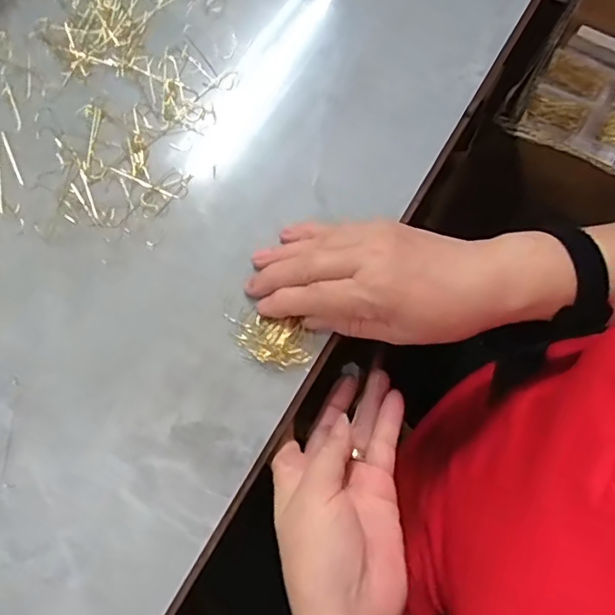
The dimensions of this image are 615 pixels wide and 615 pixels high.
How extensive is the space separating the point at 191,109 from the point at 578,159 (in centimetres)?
32.8

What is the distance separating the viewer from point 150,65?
1.334ft

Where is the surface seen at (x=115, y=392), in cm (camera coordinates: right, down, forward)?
(-12.2, 5.2, 35.1)

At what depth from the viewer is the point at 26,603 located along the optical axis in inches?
12.75

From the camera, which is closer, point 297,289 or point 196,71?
point 297,289

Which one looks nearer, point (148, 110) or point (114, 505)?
point (114, 505)

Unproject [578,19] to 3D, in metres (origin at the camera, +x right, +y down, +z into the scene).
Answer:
(0.351, -0.376, 0.690)

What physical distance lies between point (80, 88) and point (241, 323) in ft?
0.739

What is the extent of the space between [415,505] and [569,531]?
19.0 centimetres

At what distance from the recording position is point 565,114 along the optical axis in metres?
0.703

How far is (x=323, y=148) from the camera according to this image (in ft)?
1.294

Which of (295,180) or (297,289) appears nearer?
(297,289)

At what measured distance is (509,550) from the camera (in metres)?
0.266

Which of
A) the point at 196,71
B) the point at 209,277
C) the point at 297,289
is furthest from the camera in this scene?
the point at 196,71

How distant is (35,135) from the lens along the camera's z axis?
0.393 meters

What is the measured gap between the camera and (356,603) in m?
0.286

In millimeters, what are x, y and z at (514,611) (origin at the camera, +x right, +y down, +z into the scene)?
(85, 125, 245)

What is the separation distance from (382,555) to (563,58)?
70.1 cm

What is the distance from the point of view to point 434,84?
404 mm

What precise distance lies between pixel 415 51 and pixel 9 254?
1.096 ft

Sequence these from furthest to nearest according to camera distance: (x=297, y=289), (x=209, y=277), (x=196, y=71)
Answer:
(x=196, y=71), (x=209, y=277), (x=297, y=289)

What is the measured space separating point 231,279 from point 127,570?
0.596 feet

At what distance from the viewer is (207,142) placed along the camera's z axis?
389mm
